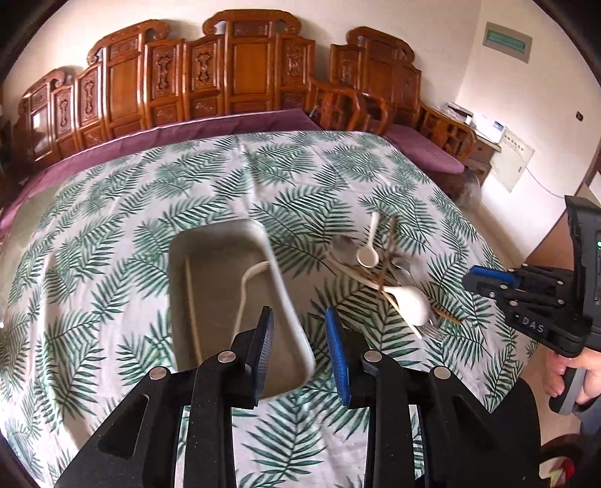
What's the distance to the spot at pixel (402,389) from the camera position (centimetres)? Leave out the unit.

5.9

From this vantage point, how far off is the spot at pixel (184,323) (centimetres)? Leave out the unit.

22.5

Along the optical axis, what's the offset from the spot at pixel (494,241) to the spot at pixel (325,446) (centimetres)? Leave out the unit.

-112.7

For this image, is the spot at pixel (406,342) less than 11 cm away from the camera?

no

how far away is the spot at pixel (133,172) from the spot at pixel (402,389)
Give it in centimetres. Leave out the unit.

62.3

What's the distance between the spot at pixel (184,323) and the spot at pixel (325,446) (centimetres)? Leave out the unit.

20.2

